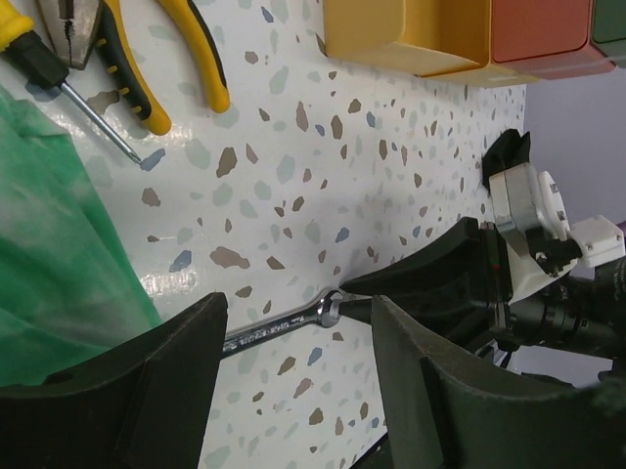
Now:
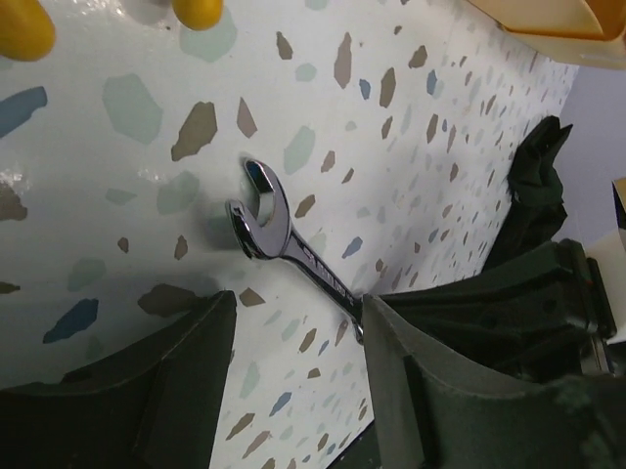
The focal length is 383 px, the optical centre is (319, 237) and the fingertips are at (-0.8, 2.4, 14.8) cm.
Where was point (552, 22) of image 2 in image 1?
[443, 65]
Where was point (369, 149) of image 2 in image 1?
[334, 166]
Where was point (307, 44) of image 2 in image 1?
[277, 111]
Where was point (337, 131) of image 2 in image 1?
[308, 156]
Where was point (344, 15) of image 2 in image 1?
[295, 92]
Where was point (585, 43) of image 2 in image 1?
[475, 72]
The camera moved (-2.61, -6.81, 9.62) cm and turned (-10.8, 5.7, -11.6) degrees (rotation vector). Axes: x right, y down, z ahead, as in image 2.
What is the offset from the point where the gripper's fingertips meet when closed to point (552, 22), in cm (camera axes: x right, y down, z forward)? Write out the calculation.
In image 1: (443, 65)
Lens distortion: small
Corrected for the turn = (443, 65) rotated by (10.8, -5.7, 11.6) degrees = (454, 5)
Shift in x = 454 - 552 = -98 px
Pixels from centre = 454 - 319 = 135 px
Depth = (focal length * move right - pixels from centre * move ahead) / shift = (383 * (-2.61) - 135 * 9.62) / (-98) = (-999.63 - 1298.7) / (-98) = -2298.33 / (-98) = 23.5 cm
Right of the camera ≈ 14.5 cm
Down from the camera ≈ -13.4 cm
From the fingertips = (right, down, depth) - fingertips = (14.5, -13.4, 23.5) - (-0.8, 2.4, 14.8) = (15.3, -15.8, 8.7) cm
Between the fingers? no
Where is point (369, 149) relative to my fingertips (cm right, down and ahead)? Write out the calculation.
In image 1: (334, 166)
Lens distortion: small
Corrected for the turn = (334, 166) rotated by (10.8, -5.7, 11.6) degrees = (318, 89)
Shift in y = 89 - 149 = -60 px
Pixels from centre = 89 - 237 = -148 px
Depth = (focal length * move down - pixels from centre * move ahead) / shift = (383 * (-6.81) - (-148) * 9.62) / (-60) = (-2608.23 - (-1423.76)) / (-60) = -1184.47 / (-60) = 19.7 cm
Right of the camera = (x - centre x) * depth / focal length = (369 - 319) * 19.7 / 383 = 2.6 cm
Down from the camera = (y - centre y) * depth / focal length = (149 - 237) * 19.7 / 383 = -4.5 cm
From the fingertips = (right, down, depth) - fingertips = (2.6, -4.5, 19.7) - (-0.8, 2.4, 14.8) = (3.4, -6.9, 4.9) cm
Between the fingers? no
